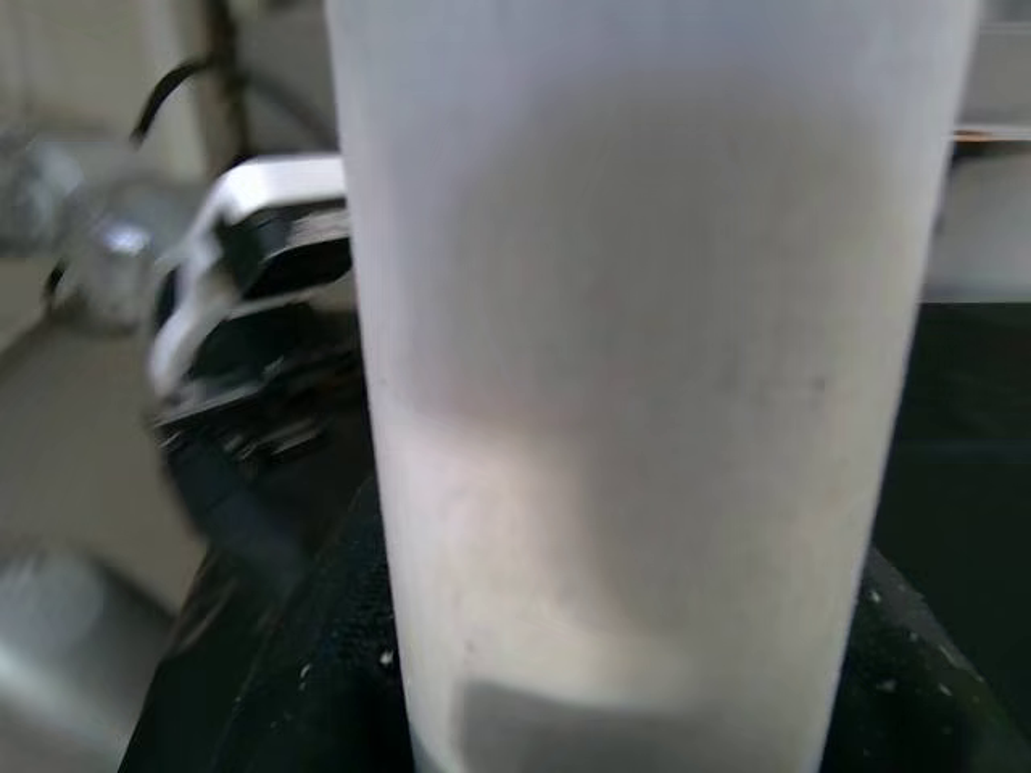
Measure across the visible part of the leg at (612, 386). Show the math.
Real size: about 4.8 cm
Edge pixels: (368, 386), (901, 386)
Size in pixels = 901 - 368 = 533 px
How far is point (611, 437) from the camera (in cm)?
5.3
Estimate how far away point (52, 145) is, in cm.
26.2
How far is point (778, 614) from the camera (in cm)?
5.7
